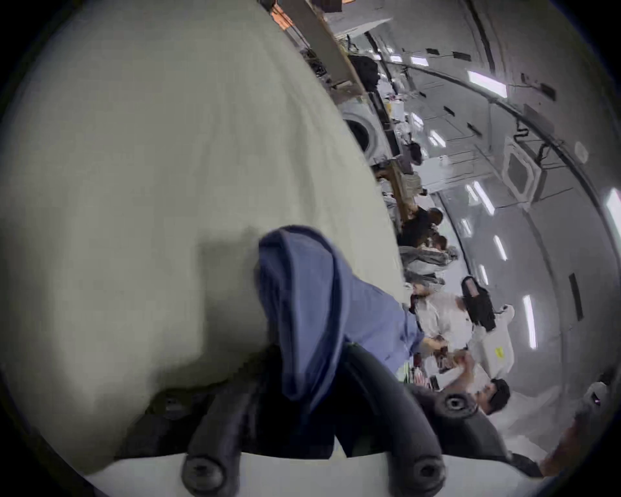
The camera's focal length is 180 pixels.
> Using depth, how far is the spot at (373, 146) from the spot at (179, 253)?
151 cm
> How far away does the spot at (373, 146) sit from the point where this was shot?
123 cm
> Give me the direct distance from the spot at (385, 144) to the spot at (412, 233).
86 cm
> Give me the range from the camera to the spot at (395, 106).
105 cm
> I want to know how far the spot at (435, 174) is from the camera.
388 cm
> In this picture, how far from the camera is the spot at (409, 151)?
152 cm
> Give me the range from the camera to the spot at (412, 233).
157 cm
